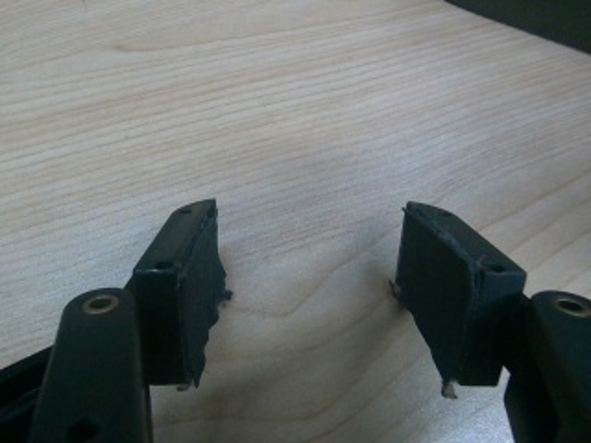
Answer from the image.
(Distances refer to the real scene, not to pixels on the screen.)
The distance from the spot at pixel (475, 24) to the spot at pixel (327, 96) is 0.069 m.
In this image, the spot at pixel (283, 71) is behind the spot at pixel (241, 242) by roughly 0.028 m.
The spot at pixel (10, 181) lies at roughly 0.114 m from the camera.
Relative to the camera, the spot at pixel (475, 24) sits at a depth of 0.156 m.
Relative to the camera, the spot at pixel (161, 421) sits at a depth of 0.091 m.
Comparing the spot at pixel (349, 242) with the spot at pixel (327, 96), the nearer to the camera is the spot at pixel (349, 242).
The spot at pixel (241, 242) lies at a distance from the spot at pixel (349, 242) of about 0.031 m.
